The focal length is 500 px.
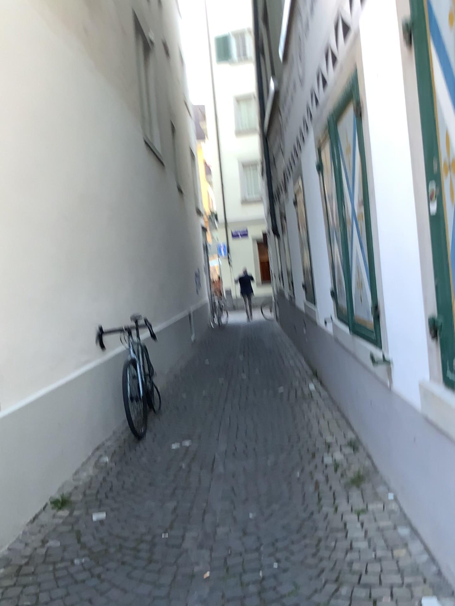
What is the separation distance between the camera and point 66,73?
167 inches

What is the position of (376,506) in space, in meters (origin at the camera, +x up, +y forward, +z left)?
(-1.11, 2.66, -0.79)

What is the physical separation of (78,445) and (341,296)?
2.24 metres

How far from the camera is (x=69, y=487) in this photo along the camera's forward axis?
10.9 feet

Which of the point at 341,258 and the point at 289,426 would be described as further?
the point at 289,426

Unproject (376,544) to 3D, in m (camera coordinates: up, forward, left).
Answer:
(-1.14, 2.32, -0.69)

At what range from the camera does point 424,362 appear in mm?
2074

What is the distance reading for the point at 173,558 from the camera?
2.44 meters

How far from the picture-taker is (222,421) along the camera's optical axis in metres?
4.61

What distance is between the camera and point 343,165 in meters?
3.17

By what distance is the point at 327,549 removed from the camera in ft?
7.72

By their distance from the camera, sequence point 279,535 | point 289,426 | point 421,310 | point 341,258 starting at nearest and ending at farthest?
point 421,310
point 279,535
point 341,258
point 289,426

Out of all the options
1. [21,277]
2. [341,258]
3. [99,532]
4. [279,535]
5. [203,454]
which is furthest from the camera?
[203,454]

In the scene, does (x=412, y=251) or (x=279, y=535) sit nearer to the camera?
(x=412, y=251)

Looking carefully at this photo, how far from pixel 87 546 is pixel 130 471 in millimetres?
1017

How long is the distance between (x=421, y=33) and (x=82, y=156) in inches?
134

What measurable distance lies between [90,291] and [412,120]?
322 centimetres

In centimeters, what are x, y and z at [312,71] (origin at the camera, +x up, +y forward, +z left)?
(175, 390, -67)

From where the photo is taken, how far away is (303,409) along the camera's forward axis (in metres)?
4.69

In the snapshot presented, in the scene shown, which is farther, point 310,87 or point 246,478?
point 310,87

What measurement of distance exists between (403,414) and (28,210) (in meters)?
2.56

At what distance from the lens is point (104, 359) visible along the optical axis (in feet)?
14.9

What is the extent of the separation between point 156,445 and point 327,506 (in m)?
1.77
